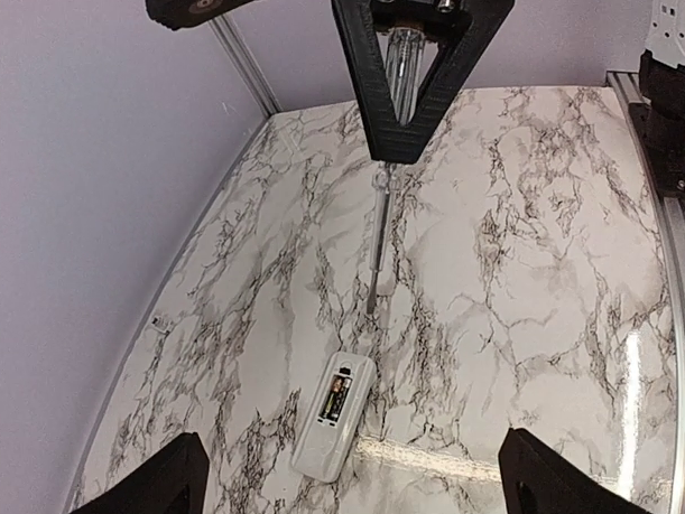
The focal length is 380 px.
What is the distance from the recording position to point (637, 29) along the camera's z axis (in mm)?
426

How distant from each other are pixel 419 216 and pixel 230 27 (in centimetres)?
59.3

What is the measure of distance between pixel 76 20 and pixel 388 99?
0.613 m

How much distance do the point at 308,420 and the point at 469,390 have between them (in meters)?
0.158

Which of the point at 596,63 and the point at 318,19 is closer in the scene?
the point at 596,63

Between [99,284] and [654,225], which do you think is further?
[99,284]

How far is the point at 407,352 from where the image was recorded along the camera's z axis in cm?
37.3

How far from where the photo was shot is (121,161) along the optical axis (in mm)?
542

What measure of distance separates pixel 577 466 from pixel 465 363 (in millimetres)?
148

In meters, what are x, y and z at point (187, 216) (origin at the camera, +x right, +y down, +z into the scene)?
(-0.293, -0.077, 0.676)

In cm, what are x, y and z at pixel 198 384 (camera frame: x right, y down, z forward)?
(-18.4, 16.3, 44.4)

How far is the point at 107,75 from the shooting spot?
0.491 metres

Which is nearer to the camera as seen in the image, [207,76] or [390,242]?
[390,242]

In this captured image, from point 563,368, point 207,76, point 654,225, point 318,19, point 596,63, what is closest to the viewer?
point 563,368

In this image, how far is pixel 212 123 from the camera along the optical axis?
71.1cm

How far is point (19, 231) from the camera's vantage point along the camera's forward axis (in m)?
0.396

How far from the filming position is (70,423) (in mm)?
453

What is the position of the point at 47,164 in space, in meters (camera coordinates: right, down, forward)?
(-0.430, -0.136, 0.426)

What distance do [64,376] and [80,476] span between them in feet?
0.521

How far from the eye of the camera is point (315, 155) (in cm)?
64.6

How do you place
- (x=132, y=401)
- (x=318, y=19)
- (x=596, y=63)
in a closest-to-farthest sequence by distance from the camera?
(x=132, y=401) → (x=596, y=63) → (x=318, y=19)

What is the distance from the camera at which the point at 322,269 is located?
0.482 meters

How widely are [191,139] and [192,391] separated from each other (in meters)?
0.469
